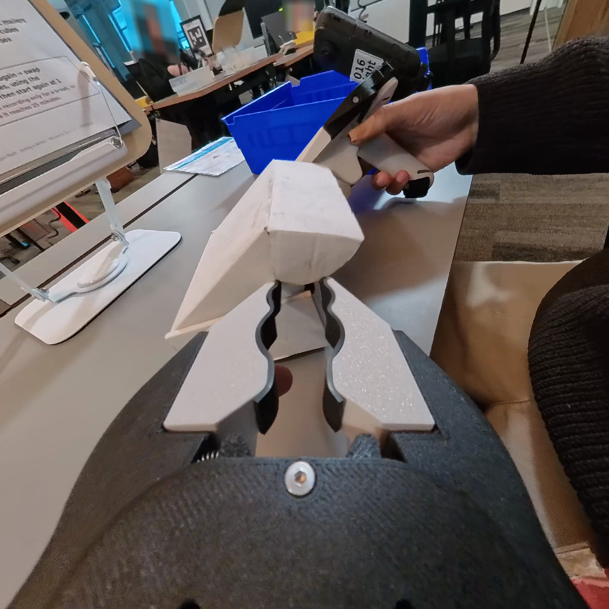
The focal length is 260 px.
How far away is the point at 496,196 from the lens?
1.418m

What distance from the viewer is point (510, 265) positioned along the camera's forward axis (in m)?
0.315

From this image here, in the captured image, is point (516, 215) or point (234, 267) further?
point (516, 215)

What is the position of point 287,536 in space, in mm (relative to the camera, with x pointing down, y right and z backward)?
(39, -3, -43)

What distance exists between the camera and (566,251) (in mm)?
1068

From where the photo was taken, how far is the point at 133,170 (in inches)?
165.26

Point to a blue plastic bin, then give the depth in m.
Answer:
(280, 132), 0.409 m

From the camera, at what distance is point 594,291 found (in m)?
0.185

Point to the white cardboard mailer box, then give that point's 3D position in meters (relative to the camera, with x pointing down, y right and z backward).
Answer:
[280,230], at (-0.034, -0.011, -0.117)

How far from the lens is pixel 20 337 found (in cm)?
34.0

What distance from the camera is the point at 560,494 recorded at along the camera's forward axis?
6.65 inches

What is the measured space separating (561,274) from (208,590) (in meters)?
0.396

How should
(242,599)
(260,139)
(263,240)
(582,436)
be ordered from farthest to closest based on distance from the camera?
(260,139) > (582,436) > (263,240) > (242,599)

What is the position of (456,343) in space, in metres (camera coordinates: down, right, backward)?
(0.042, 0.163, -0.274)

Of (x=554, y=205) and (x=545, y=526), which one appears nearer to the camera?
(x=545, y=526)

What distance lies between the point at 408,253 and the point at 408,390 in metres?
0.213

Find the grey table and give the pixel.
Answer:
(99, 379)

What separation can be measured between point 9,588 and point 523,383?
1.257 ft

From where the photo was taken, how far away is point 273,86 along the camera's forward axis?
2.890 meters

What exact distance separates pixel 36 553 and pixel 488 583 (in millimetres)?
261

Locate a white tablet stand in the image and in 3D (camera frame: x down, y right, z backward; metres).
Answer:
(99,273), at (-0.046, -0.303, -0.377)
